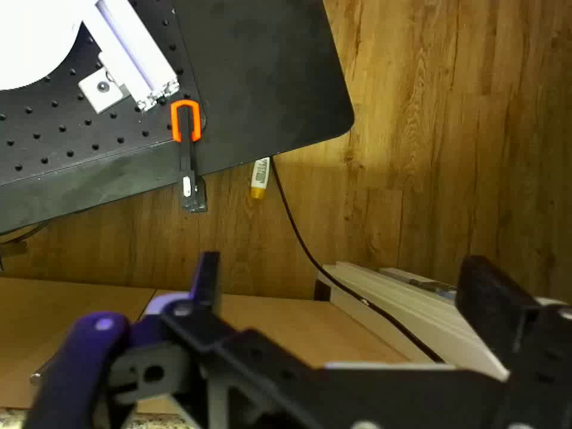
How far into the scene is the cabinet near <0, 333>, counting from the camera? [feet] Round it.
2 ft
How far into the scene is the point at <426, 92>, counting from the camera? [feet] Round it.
4 ft
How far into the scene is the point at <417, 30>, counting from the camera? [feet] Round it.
4 ft
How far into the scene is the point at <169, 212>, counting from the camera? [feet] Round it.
4 ft
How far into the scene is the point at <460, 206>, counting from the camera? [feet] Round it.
4 ft
